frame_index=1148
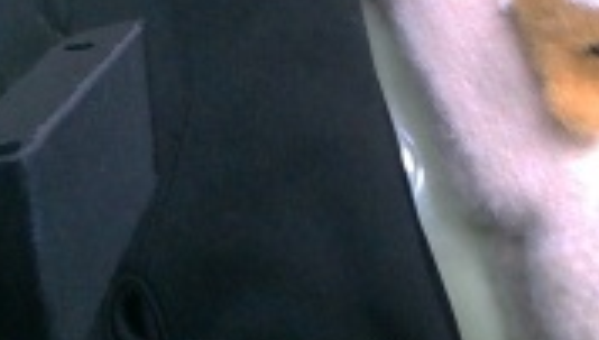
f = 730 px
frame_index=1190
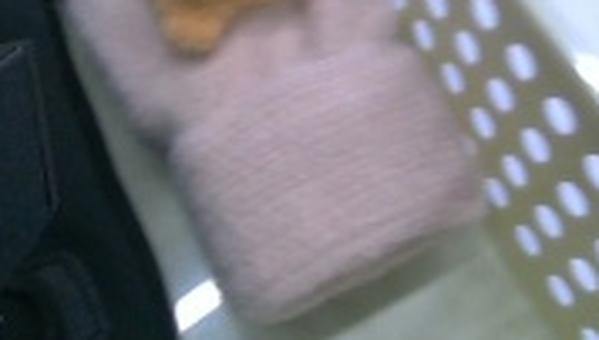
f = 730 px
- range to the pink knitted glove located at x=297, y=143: 18 centimetres.
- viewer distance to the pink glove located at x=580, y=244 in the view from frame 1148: 14 centimetres.
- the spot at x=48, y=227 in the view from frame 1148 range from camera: 8 centimetres.
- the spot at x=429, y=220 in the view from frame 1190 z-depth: 18 centimetres.
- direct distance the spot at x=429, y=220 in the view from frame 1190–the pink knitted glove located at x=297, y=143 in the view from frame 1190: 4 centimetres.
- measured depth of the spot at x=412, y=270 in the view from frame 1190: 21 centimetres.
